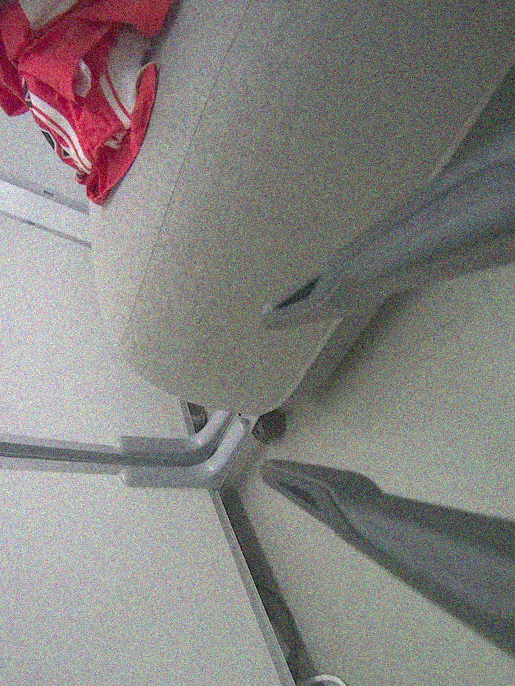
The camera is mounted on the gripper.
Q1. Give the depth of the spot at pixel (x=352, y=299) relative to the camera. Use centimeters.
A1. ~8.1 centimetres

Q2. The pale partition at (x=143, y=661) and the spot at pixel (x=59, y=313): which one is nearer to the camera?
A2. The pale partition at (x=143, y=661)

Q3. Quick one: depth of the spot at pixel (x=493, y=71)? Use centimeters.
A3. ~32.4 centimetres

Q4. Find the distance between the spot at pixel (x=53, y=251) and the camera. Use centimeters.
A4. ~117.7 centimetres

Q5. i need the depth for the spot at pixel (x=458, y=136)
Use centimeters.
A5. ~34.6 centimetres

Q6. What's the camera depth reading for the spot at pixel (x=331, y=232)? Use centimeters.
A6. ~35.1 centimetres

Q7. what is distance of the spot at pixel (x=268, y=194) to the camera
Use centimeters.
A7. ~31.3 centimetres

